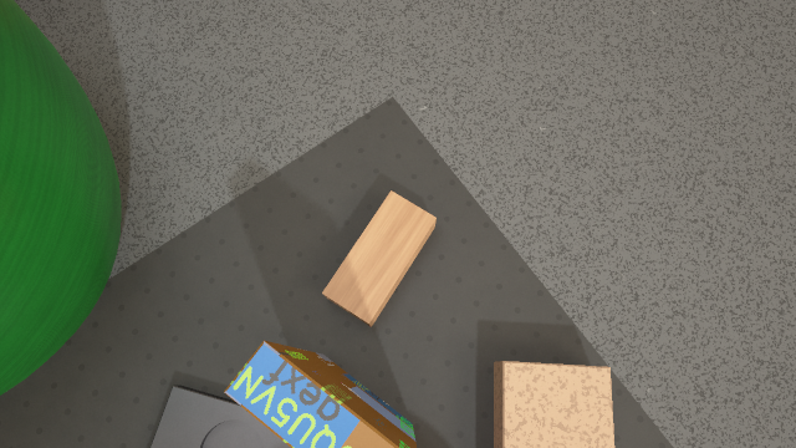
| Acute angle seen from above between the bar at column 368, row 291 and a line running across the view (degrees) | 58 |
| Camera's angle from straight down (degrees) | 16 |
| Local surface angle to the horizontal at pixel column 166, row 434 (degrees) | 0 |
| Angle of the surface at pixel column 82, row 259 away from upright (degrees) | 11 |
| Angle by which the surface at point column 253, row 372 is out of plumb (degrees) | 90 |
